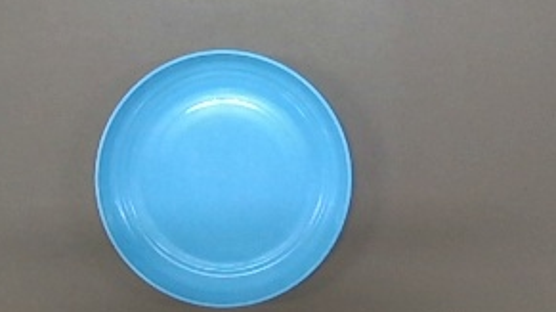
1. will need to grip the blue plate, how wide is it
197mm
